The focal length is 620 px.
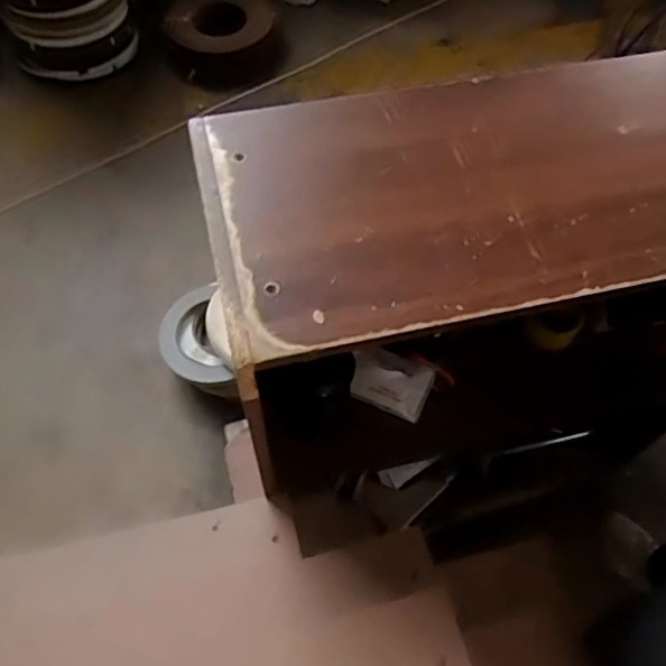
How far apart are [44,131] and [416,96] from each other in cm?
178.9

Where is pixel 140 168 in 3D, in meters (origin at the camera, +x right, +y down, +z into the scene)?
(-0.568, -0.485, 1.837)

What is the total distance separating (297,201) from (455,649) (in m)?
0.54

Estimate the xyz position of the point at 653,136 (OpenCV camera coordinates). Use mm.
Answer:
(389, -239, 756)

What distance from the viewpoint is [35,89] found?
82.75 inches

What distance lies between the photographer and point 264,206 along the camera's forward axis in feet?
2.26

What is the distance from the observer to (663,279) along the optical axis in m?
0.66

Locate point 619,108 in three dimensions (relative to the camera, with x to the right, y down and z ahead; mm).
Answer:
(361, -283, 783)

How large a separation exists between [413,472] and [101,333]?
0.89 meters

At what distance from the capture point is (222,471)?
147.4 cm

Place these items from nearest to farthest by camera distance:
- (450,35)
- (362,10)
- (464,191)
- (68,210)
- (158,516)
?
1. (464,191)
2. (158,516)
3. (68,210)
4. (362,10)
5. (450,35)

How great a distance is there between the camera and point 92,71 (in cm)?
205.8

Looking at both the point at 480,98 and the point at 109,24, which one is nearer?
the point at 480,98

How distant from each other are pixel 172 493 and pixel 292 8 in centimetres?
171.8

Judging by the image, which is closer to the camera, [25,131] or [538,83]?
[538,83]

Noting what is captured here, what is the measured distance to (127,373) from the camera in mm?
1535

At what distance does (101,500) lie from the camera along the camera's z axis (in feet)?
4.44

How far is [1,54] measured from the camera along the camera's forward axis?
2.05 metres

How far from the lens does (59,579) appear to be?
0.81 m

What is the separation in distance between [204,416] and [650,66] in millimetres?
1139

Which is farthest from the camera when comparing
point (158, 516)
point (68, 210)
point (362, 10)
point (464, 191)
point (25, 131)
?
point (362, 10)

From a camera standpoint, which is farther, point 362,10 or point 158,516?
point 362,10

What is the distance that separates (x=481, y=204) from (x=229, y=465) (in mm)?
998
